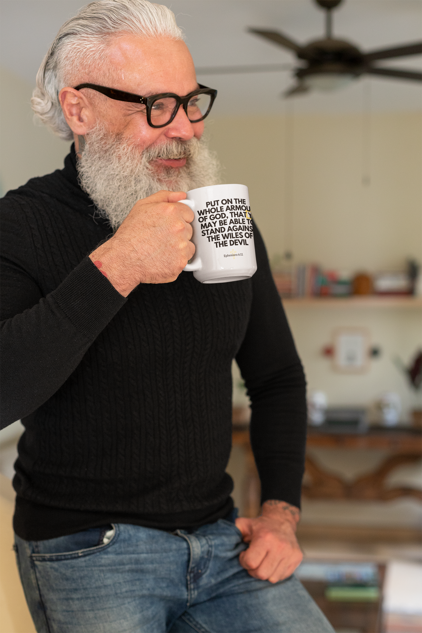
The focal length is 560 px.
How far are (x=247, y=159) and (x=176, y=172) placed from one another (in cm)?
308

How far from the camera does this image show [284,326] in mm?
928

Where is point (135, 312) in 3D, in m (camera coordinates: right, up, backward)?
(-0.10, 0.01, -0.74)

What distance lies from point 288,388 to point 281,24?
2003 mm

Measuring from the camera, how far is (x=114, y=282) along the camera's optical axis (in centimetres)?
58

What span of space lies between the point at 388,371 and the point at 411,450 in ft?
1.99

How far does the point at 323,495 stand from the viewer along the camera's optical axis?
3383mm

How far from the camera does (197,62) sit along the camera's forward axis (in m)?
2.56

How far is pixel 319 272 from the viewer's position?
12.1 ft

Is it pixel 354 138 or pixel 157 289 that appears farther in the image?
pixel 354 138

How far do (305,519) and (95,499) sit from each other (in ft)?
11.1

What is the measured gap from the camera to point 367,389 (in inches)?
148

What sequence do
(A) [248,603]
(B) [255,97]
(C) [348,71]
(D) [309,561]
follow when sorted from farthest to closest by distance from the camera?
(B) [255,97] → (D) [309,561] → (C) [348,71] → (A) [248,603]

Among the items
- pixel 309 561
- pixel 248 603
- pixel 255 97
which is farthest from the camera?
pixel 255 97

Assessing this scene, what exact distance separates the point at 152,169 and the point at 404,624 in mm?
2569

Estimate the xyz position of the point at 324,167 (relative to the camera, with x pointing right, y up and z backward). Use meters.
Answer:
(0.75, 0.98, -3.70)

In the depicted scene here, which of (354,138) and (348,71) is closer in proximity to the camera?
(348,71)

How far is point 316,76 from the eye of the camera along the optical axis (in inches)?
80.0

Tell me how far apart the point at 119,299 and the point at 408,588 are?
3.02m

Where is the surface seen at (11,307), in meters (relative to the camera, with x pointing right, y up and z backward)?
(-0.23, 0.01, -0.64)

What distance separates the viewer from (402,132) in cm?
363

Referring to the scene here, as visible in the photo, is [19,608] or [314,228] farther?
[314,228]

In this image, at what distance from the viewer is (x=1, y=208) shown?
0.72 m
